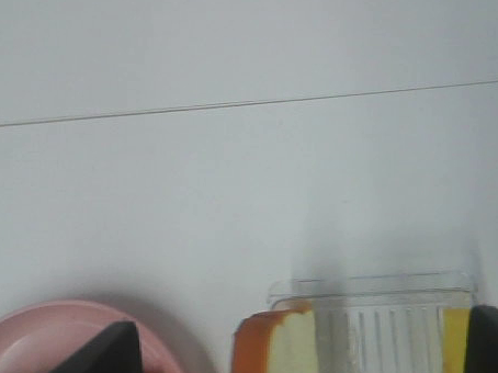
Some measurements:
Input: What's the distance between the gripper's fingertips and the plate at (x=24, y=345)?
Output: 0.356 m.
